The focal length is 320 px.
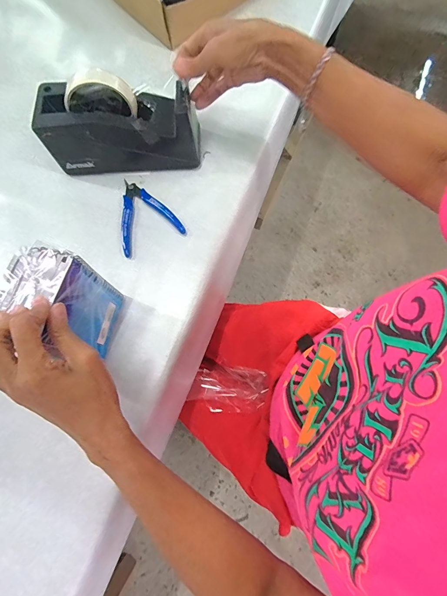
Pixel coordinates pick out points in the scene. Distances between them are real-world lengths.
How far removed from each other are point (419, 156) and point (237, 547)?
0.420m

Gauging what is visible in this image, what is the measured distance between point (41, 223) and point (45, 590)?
432 mm

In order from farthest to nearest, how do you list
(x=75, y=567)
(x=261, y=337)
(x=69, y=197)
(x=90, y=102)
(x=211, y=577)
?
(x=261, y=337) > (x=69, y=197) > (x=90, y=102) > (x=75, y=567) > (x=211, y=577)

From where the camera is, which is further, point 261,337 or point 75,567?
point 261,337

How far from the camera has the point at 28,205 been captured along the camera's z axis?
47.2 centimetres

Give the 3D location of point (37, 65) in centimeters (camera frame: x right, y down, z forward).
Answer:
(-31.7, -39.6, 55.0)

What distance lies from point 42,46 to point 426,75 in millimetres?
1613

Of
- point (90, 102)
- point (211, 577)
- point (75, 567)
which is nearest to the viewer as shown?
point (211, 577)

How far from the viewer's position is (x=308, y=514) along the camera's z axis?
0.249 meters

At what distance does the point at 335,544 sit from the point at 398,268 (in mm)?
1160

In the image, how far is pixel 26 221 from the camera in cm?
46.3

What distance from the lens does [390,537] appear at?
187 millimetres

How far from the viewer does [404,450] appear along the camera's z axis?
197mm

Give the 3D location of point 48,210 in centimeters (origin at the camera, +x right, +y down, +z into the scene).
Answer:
(-25.3, -12.6, 46.6)

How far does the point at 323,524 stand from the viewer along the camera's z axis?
23.6 cm

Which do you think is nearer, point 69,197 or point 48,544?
point 48,544

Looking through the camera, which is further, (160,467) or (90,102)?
(90,102)

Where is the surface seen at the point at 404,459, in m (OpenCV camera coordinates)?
(0.107, 0.096, 0.191)

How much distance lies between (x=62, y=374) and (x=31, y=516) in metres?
0.213

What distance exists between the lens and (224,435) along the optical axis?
0.510m

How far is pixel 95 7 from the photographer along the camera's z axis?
571mm

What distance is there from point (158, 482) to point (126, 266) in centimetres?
26.3

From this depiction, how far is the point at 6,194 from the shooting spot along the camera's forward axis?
0.480 m
